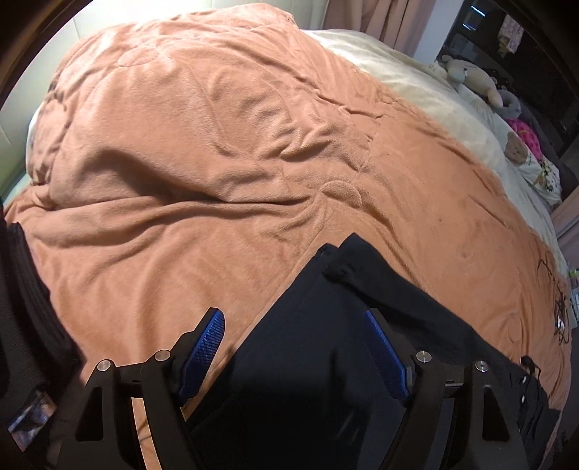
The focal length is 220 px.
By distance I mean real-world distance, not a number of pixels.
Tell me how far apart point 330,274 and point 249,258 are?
75mm

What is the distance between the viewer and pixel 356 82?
0.388 metres

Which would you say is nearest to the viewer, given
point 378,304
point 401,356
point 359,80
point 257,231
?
point 401,356

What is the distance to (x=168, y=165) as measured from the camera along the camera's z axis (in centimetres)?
16.8

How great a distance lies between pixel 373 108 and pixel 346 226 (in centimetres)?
33.7

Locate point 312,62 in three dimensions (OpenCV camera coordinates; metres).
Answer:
(0.045, -0.378, 0.327)

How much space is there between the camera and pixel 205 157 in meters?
0.190

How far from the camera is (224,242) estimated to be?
0.205 meters

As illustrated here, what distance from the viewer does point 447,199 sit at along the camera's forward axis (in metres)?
0.271

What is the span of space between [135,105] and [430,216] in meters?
0.360

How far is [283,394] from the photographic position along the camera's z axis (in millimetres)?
147

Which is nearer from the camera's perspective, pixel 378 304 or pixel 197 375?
pixel 197 375

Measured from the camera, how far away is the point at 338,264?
19.2 centimetres

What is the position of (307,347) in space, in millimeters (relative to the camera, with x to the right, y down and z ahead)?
(14, 79, 168)

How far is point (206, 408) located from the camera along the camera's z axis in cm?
13.2

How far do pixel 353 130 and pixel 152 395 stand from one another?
333mm

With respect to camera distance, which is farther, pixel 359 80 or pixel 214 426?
pixel 359 80

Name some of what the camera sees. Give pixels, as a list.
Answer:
- plush toy (474, 78)
